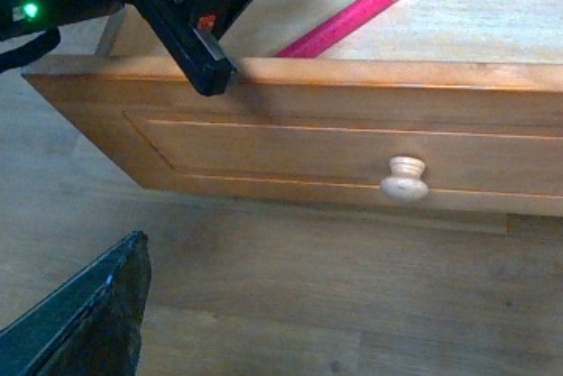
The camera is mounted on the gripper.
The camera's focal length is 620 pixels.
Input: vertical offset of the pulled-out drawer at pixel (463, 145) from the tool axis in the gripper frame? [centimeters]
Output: 9.7 centimeters down
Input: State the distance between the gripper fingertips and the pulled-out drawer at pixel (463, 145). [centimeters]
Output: about 20.6 centimeters
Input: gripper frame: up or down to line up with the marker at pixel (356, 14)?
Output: down
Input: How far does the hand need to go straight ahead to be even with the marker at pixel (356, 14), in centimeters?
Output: about 30.3 centimeters
